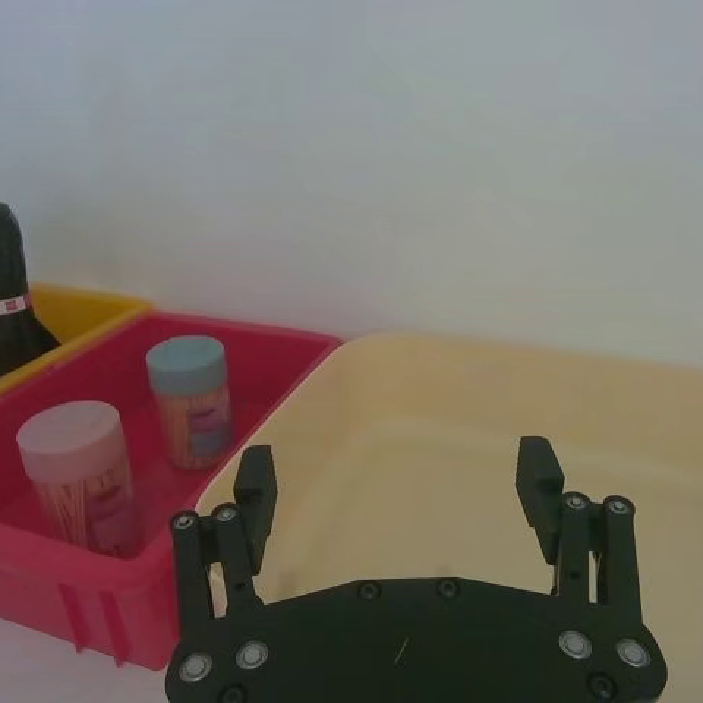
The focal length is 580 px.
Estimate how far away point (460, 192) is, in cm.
37.1
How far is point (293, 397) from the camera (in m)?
0.336
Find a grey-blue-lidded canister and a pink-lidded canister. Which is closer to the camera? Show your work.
Grey-blue-lidded canister: pixel (186, 366), depth ≈ 35.6 cm
Pink-lidded canister: pixel (72, 445), depth ≈ 28.1 cm
Compare the depths: 28.1 < 35.6
Closer to the camera: pink-lidded canister
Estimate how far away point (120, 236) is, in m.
0.483
